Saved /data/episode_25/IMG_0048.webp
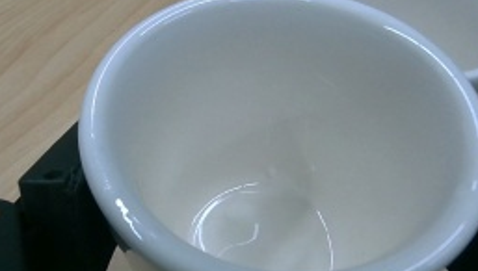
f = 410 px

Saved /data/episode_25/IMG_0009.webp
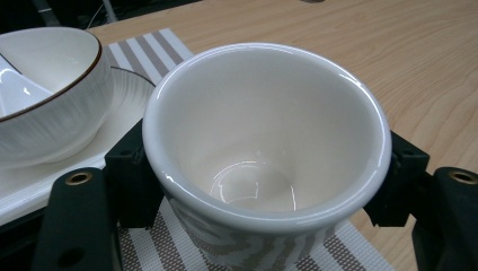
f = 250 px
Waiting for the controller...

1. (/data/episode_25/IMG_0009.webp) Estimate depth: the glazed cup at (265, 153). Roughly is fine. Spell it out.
fourteen centimetres
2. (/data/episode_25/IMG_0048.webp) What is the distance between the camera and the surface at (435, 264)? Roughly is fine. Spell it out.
six centimetres
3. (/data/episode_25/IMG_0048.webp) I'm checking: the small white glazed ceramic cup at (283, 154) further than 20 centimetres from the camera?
no
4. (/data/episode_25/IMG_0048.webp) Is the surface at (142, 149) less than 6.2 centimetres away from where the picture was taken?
no
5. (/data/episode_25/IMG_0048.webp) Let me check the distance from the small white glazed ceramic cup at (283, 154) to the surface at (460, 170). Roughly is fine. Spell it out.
six centimetres
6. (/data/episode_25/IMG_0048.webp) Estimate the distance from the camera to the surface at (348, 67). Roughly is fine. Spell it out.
ten centimetres
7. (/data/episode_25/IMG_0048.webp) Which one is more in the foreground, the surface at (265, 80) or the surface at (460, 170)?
the surface at (460, 170)
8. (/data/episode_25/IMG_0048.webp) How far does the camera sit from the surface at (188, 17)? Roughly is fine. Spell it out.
ten centimetres
